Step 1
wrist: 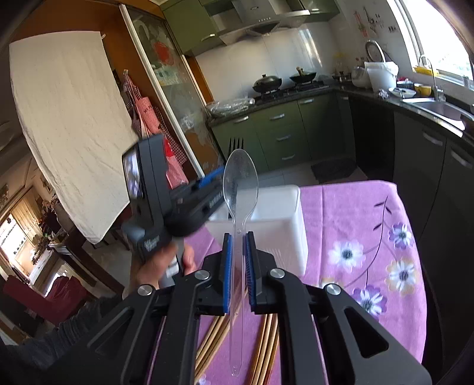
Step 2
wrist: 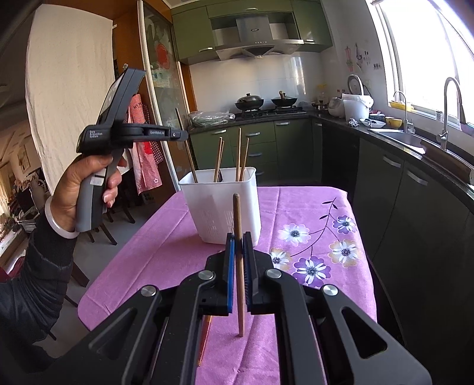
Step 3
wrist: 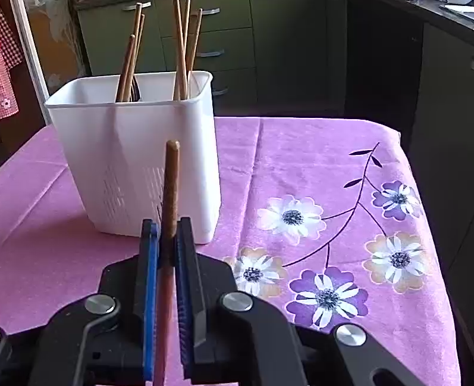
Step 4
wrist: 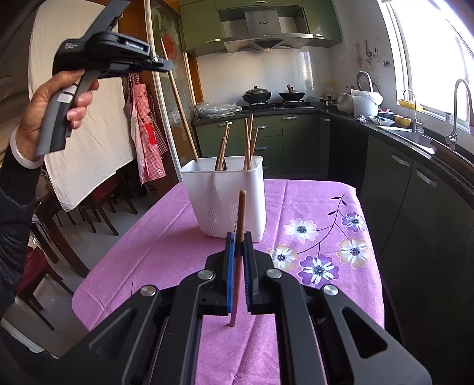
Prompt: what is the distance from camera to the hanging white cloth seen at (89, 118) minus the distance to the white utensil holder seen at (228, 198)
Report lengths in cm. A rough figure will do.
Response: 46

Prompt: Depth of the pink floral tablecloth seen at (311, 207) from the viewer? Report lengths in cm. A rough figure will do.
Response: 42

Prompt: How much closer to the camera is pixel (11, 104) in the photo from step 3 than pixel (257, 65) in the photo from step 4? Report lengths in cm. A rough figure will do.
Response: 66

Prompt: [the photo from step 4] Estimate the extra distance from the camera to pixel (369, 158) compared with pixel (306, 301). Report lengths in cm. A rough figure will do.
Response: 79

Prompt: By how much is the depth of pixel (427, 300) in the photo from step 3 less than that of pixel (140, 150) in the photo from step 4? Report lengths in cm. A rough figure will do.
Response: 92

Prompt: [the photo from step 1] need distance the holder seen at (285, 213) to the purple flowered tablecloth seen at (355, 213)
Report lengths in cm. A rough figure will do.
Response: 24

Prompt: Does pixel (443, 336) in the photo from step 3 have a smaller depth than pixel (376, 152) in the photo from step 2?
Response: yes

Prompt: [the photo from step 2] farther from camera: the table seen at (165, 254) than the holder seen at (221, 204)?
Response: yes

